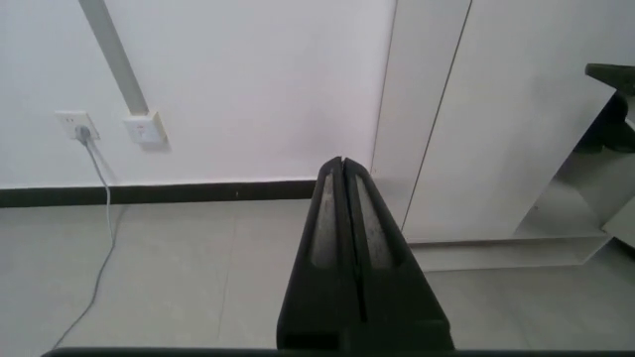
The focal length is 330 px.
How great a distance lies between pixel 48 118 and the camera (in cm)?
62.5

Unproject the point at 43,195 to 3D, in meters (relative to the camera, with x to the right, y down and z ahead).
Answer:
(-0.630, 0.028, 0.743)

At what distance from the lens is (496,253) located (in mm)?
710

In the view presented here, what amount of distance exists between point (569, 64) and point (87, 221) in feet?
3.09

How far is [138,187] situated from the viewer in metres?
0.74

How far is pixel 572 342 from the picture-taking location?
59.3 cm

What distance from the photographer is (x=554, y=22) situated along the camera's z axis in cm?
33.4

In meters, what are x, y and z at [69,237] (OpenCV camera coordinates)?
(-0.554, 0.122, 0.725)

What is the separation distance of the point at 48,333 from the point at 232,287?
340 millimetres

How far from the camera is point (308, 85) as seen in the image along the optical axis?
611 mm

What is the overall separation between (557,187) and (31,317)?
108.9cm

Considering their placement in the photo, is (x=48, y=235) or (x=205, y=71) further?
(x=48, y=235)

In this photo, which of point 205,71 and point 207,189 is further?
point 207,189

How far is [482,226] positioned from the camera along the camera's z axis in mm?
579

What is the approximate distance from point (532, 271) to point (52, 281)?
1.02 meters

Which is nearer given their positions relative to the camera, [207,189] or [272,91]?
[272,91]

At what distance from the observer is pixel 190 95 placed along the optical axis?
0.61m
